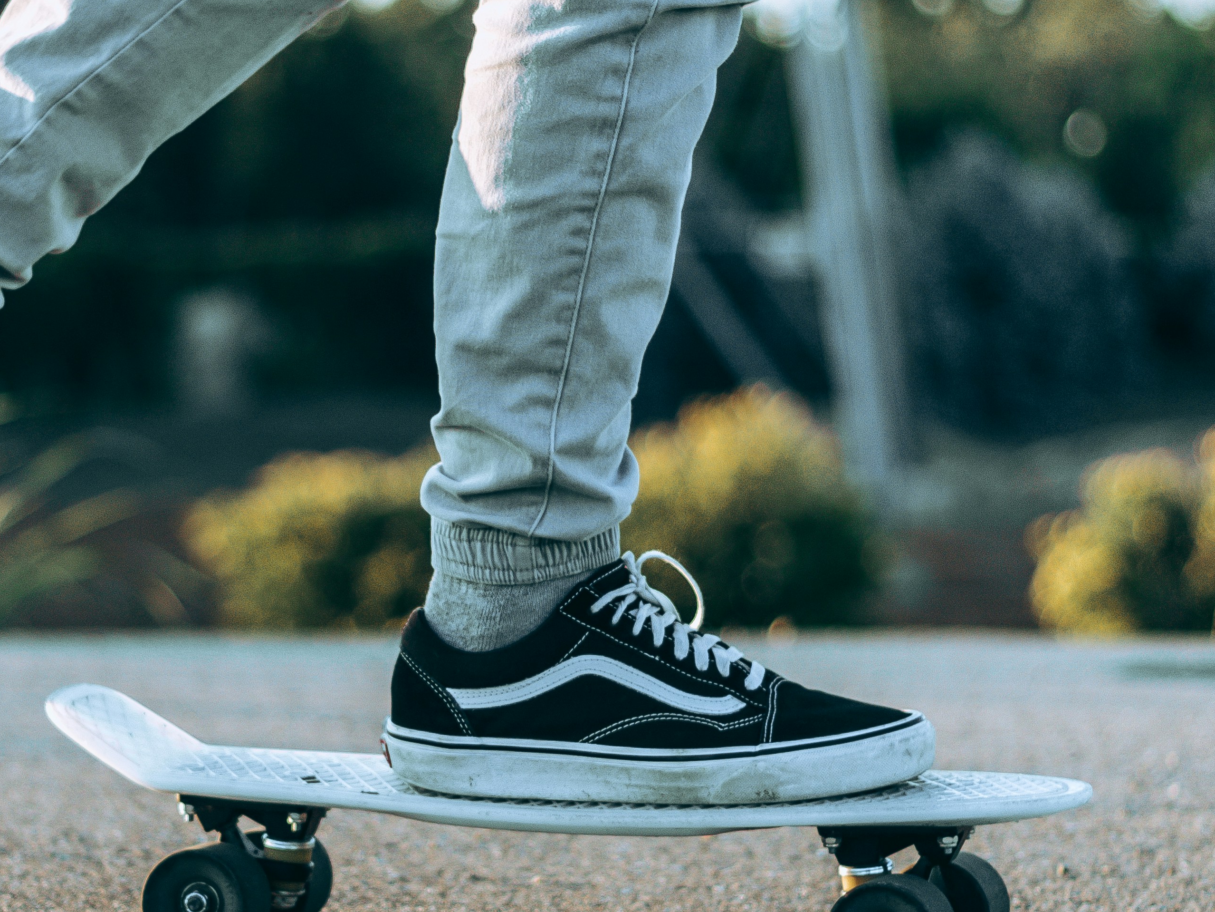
- How far away does the surface at column 494, row 587 sit from the point where this was shot? A rough figure will do.
- The distance from the camera to the surface at column 494, row 587 is 5 feet.
- Does the white skateboard deck at pixel column 385, row 791 lie beyond 9 feet of the camera? Yes or no?
- no
- How far into the scene is the skateboard truck at pixel column 885, row 844, counting from the camera? A rough figure will do.
- From the viewpoint of this photo, the skateboard truck at pixel column 885, row 844 is 5 feet away.
- How far from the camera would you say the pant cuff at pixel column 516, row 555 is? A rough figure will do.
- Along the camera's viewing axis, the pant cuff at pixel column 516, row 555 is 5 feet out.
- How far is the skateboard at pixel column 302, row 791 from me, looking through this camera? A rough figure will do.
- Along the camera's viewing axis, the skateboard at pixel column 302, row 791 is 5 feet out.
- Need depth of the gray sock at pixel column 493, row 608 from the camera. A rough figure will do.
- The gray sock at pixel column 493, row 608 appears at a camera distance of 5 feet.
- How far back from the lens is the black and white vans sneaker at pixel column 631, row 713? A rough figure will do.
- From the look of it, the black and white vans sneaker at pixel column 631, row 713 is 5 feet from the camera.
- Any idea how far the skateboard truck at pixel column 885, row 844 is from the skateboard at pixel column 302, row 791? A rough figure will do.
- distance from the skateboard truck at pixel column 885, row 844 to the skateboard at pixel column 302, row 791 is roughly 1 foot
